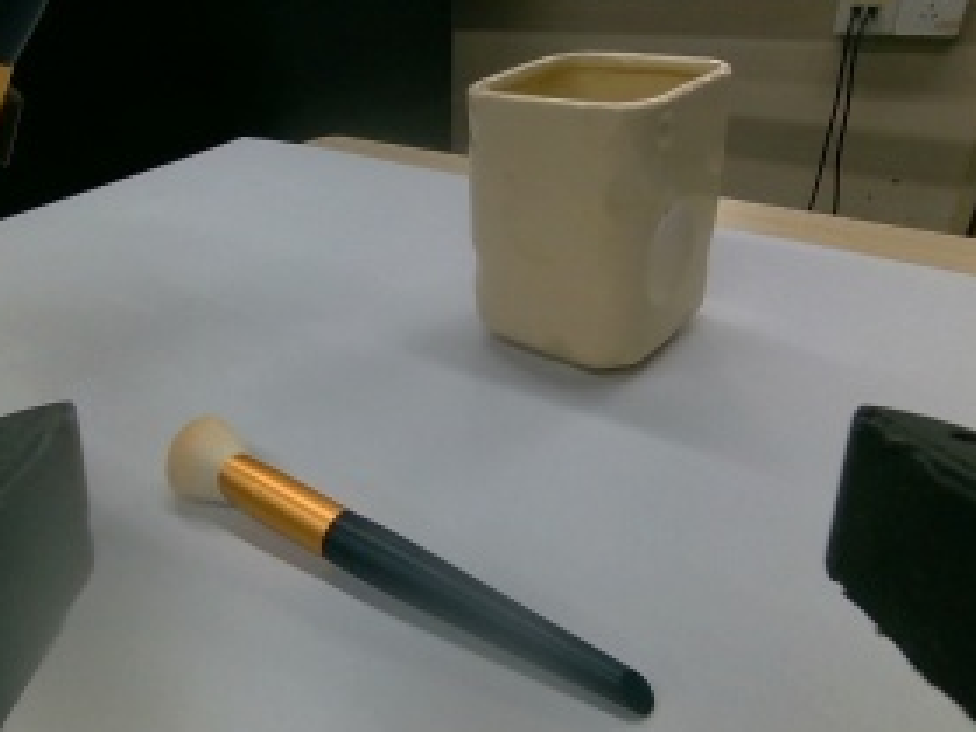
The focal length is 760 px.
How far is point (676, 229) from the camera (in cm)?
28.5
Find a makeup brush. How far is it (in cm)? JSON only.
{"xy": [215, 474], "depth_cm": 25.1}
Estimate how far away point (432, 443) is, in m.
0.284
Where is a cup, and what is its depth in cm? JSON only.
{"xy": [596, 124], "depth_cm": 25.5}
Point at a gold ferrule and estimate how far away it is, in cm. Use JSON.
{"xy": [260, 492], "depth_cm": 24.4}
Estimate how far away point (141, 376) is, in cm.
34.7
